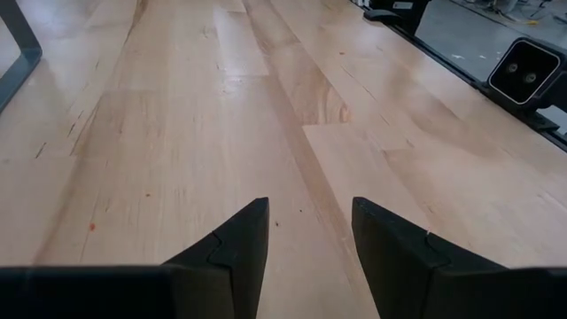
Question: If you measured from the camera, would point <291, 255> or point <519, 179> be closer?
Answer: point <291, 255>

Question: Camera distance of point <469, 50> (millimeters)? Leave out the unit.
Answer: 2811

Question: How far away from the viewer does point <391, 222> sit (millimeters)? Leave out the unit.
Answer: 80

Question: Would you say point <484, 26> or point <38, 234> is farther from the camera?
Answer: point <484, 26>

